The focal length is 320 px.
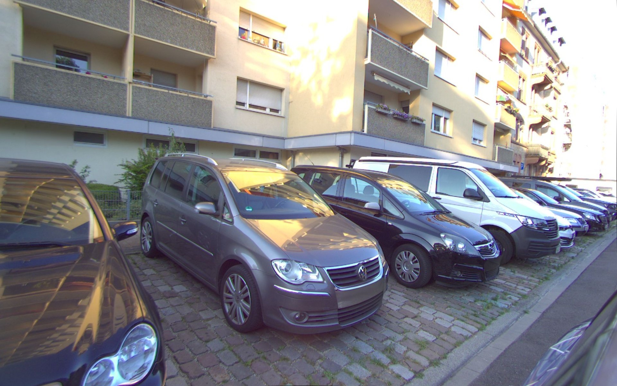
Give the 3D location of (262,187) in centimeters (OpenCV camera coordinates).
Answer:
(-56, -2, 427)

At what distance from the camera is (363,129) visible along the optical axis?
40.6ft

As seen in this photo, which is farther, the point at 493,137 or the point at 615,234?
the point at 493,137

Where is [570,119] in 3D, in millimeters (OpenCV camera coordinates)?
(30823, -7742, 36986)

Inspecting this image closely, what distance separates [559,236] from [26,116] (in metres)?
13.2

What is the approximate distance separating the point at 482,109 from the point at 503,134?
6023 millimetres

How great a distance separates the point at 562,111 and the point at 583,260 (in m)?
37.1

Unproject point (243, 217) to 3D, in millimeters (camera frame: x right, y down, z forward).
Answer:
(-615, 277, 3231)

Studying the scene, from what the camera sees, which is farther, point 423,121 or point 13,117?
point 423,121

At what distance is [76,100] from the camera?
9.76m

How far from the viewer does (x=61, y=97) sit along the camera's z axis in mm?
9509

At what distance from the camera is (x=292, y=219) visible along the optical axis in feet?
11.3

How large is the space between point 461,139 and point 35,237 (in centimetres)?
1973

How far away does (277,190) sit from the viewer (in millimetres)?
5070

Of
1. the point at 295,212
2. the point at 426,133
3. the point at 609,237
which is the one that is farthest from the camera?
the point at 426,133

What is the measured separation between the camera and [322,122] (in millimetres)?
13309

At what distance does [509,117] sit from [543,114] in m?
7.26

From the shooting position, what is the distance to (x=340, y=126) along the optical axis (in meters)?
12.5

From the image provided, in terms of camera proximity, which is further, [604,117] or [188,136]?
[604,117]

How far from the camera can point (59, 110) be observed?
30.3 ft

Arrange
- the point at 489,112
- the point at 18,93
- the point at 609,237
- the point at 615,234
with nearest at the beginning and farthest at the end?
the point at 18,93 < the point at 609,237 < the point at 615,234 < the point at 489,112

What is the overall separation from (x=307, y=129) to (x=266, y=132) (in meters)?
1.85

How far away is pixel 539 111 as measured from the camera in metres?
29.0
